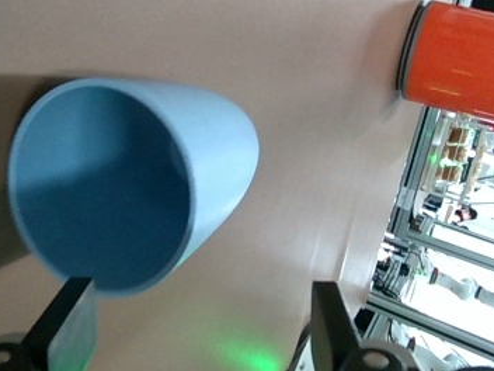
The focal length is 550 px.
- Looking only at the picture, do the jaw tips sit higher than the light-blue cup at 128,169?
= no
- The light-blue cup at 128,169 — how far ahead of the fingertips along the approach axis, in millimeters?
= 101
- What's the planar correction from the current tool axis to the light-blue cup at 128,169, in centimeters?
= 4 left / 3 up
